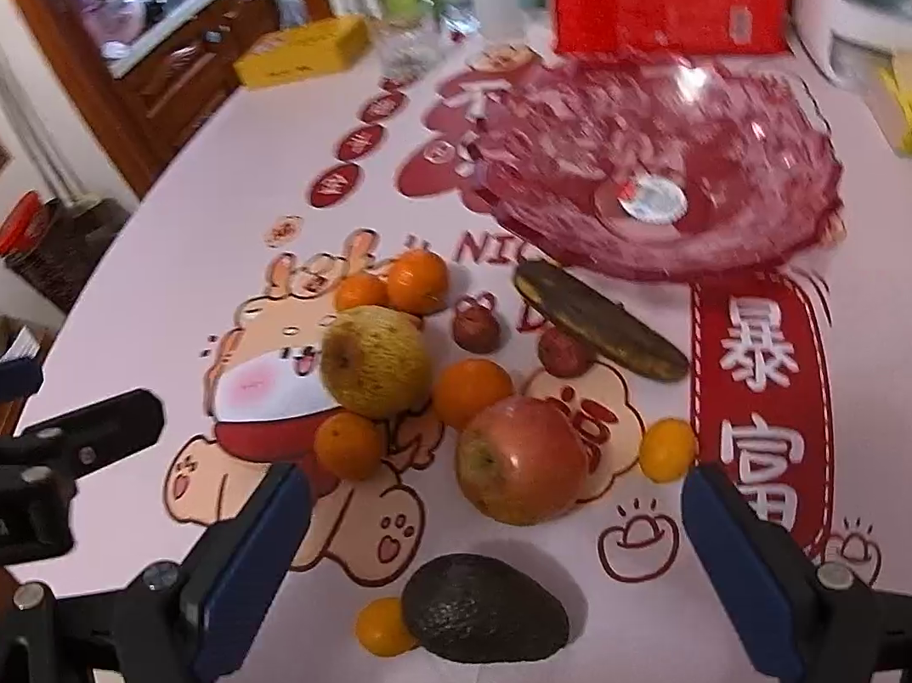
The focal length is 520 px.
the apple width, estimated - 6.5 cm
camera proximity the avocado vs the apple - the avocado
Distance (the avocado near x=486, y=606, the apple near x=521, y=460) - 7.1 cm
